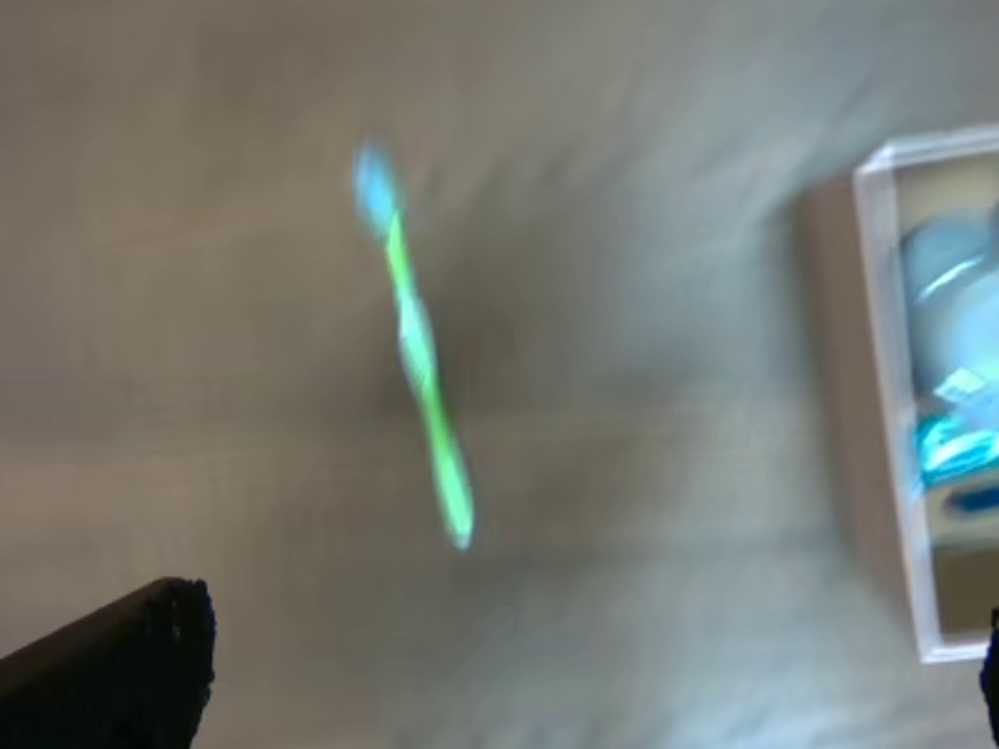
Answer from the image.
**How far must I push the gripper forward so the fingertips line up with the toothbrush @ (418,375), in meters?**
0.280 meters in the pointing direction.

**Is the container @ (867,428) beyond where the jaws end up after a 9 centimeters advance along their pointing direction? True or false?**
True

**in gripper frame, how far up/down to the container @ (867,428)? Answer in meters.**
For the arm to point straight at the container @ (867,428), its up/down shift in the gripper's frame is 0.102 meters down.

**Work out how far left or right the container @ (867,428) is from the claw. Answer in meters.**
I'd say 0.110 meters to the right.

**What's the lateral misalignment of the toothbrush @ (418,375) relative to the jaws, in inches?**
3.4 inches to the left to line up with the toothbrush @ (418,375).

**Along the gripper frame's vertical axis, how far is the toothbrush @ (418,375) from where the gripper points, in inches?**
The TCP, moving up or down in gripper coordinates to center on the toothbrush @ (418,375), needs to go 4.7 inches down.

